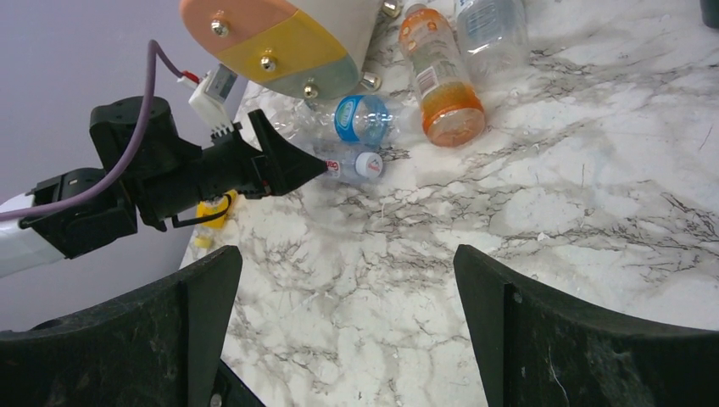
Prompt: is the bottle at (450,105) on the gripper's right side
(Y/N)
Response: Y

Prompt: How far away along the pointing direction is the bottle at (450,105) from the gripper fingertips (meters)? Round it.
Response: 0.23m

